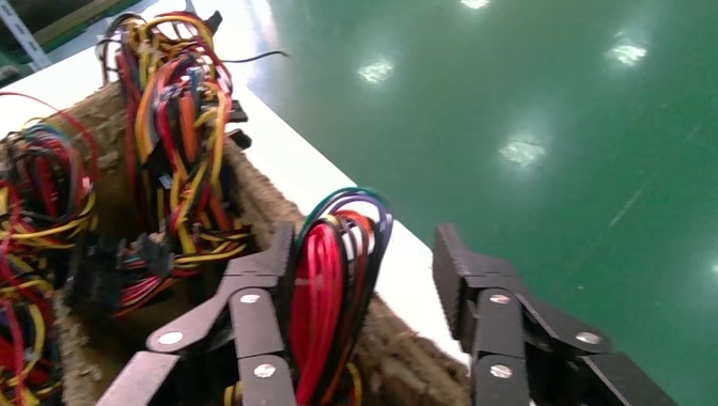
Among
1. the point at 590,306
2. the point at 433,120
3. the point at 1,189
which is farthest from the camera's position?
the point at 433,120

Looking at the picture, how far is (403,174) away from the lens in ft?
4.605

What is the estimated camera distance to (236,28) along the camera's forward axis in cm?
203.1

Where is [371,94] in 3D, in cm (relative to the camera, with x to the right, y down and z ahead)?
(4.0, -37.6, 165.0)

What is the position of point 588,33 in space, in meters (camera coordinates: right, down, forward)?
(0.814, -0.602, 1.730)

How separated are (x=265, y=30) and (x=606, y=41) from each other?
51.44 inches

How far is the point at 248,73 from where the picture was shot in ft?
5.933

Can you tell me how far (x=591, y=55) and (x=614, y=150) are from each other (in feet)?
1.459

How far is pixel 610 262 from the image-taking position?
1.170 m

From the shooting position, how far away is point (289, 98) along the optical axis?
5.535ft

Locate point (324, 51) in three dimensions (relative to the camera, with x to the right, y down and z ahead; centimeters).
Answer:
(-13.8, -58.7, 184.2)

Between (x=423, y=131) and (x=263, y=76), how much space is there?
68.3cm

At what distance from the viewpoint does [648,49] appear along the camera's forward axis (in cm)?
164.8

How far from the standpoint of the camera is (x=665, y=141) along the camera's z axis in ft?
4.555

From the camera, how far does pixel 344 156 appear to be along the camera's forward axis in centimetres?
147.9

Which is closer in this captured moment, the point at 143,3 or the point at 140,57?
the point at 140,57

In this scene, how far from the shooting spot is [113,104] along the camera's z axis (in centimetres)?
26.0

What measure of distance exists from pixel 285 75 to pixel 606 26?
46.29 inches

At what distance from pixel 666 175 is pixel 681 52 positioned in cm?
56.9

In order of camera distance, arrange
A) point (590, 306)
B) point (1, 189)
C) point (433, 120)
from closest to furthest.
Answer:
point (1, 189)
point (590, 306)
point (433, 120)

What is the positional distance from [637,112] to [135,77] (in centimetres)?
156.7

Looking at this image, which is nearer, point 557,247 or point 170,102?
point 170,102

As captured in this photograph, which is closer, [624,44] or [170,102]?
[170,102]
